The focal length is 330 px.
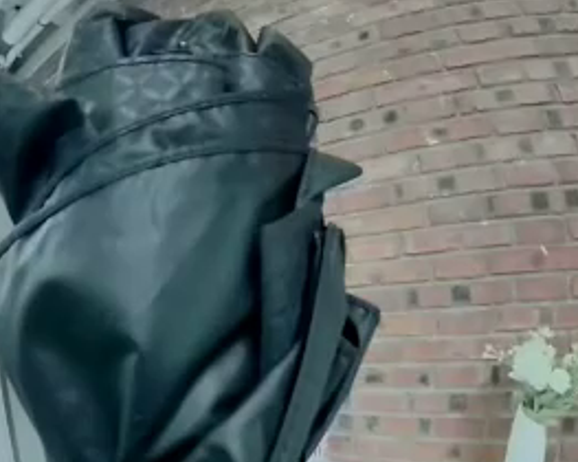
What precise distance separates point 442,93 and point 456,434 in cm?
74.5

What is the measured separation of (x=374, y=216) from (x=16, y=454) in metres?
0.90

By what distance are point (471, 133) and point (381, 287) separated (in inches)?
15.45

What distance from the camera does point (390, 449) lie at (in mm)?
684

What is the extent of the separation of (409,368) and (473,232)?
0.32m

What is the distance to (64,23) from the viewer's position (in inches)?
50.89

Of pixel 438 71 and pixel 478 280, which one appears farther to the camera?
pixel 438 71

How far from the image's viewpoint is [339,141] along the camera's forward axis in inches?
33.35

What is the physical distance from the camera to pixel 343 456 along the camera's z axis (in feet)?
2.34

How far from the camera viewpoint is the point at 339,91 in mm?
866

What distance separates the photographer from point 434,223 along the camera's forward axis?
0.75 m

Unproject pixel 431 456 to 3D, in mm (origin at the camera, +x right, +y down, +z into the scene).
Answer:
(358, 477, 655)

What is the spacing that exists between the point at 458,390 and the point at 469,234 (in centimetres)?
32.7

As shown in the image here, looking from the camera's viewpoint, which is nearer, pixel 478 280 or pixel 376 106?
pixel 478 280

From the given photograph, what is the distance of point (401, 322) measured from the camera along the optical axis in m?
0.74

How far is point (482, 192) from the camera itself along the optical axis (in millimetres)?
729

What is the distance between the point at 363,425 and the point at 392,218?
1.561 feet

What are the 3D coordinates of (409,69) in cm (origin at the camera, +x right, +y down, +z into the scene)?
(29.4, -38.5, 81.6)

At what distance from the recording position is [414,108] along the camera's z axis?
2.629ft

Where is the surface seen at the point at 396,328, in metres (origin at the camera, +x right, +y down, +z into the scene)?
(0.246, 0.206, 0.738)
